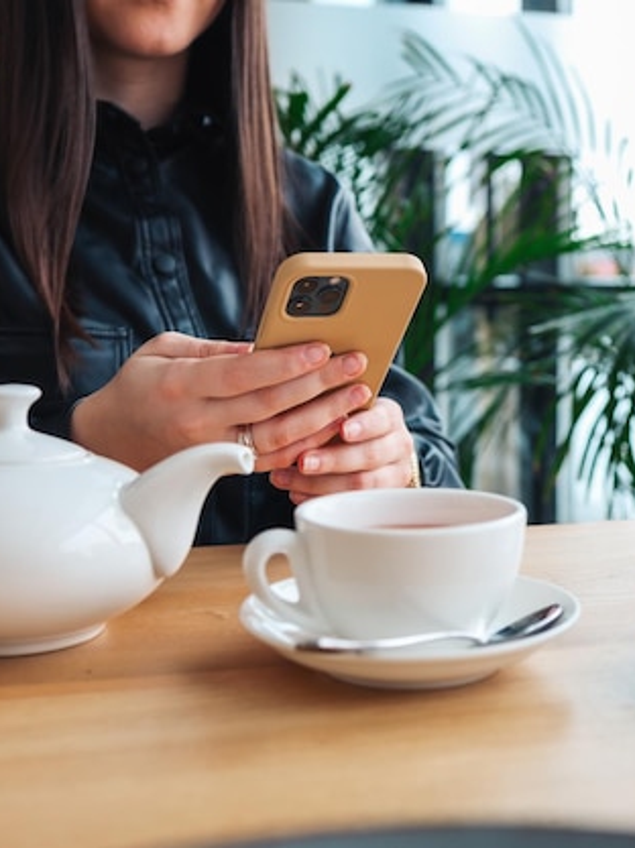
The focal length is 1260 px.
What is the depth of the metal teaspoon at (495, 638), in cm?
64.0
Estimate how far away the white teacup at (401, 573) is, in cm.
62.5
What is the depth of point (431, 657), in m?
0.61
